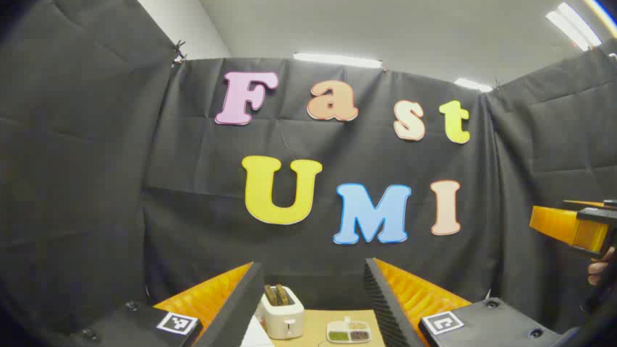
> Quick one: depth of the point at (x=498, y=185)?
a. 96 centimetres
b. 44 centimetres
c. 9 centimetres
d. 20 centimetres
a
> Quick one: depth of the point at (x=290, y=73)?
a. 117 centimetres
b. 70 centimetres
a
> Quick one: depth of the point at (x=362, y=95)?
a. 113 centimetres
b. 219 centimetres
a
